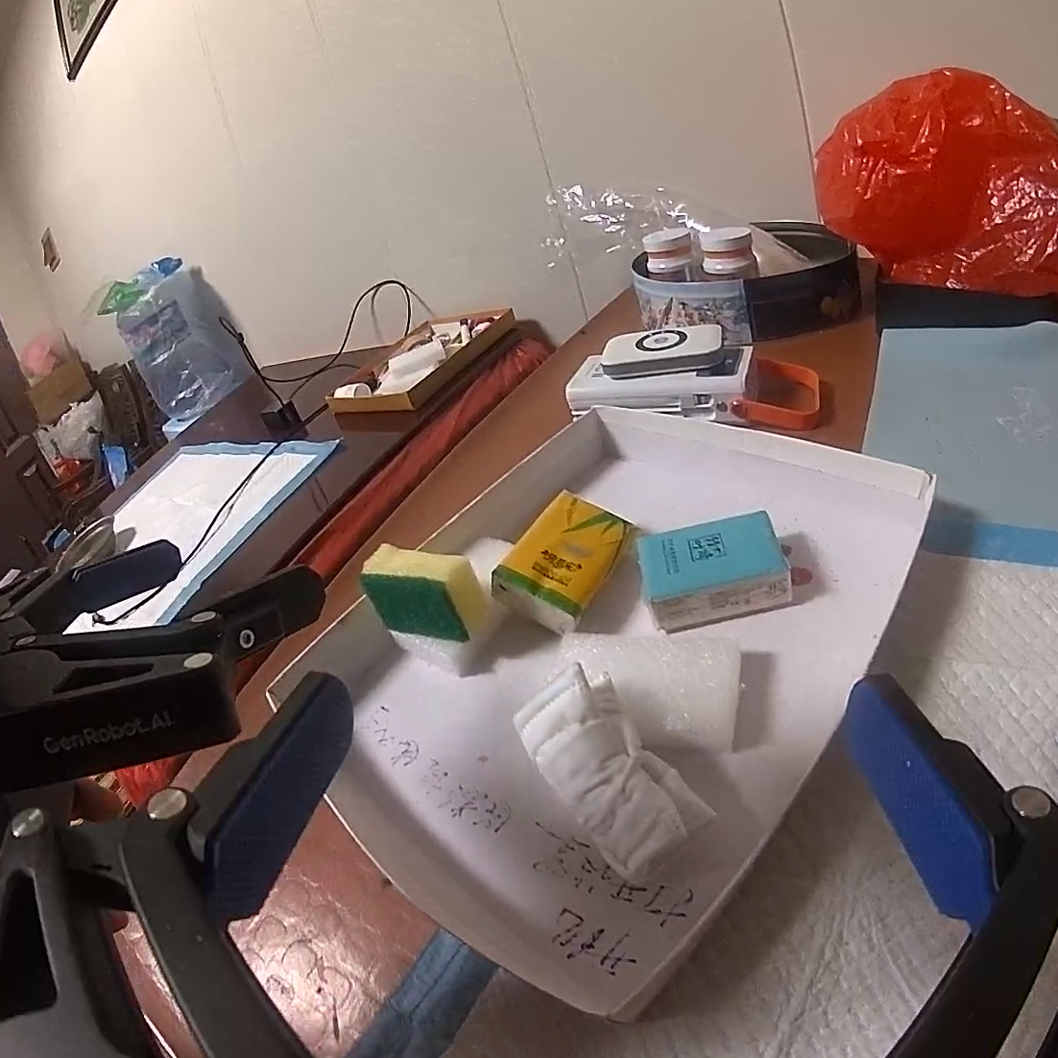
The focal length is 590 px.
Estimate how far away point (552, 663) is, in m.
0.305
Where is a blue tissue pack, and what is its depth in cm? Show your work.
Pixel: (713, 568)
Edge pixels: (641, 586), (786, 556)
Size in pixels = √((786 - 641)² + (586 - 556)²) = 148 px
Real size ≈ 7.5 cm
Depth = focal length · real size / size in pixels = 590 · 7.5 / 148 = 29.9 cm
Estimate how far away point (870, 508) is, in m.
0.322
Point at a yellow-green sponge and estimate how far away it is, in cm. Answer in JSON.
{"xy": [419, 590], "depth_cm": 28.9}
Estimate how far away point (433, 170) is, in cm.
86.6
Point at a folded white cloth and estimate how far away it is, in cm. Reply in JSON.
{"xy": [615, 768], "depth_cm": 21.1}
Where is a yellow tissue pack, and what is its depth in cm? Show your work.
Pixel: (565, 559)
Edge pixels: (523, 613), (596, 507)
Size in pixels = √((596 - 523)² + (613 - 507)²) = 129 px
Real size ≈ 7.4 cm
Depth = focal length · real size / size in pixels = 590 · 7.4 / 129 = 33.8 cm
